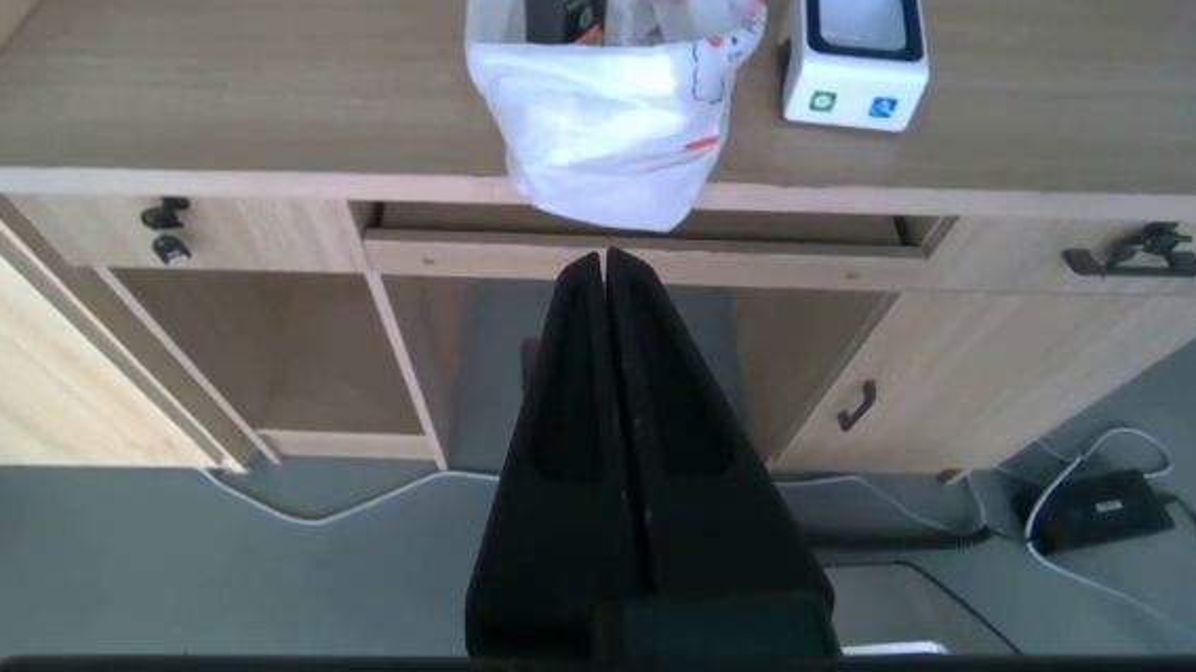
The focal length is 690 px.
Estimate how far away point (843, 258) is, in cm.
61.3
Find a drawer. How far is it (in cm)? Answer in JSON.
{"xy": [243, 232], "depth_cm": 62.0}
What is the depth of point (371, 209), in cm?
63.2
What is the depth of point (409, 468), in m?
1.16
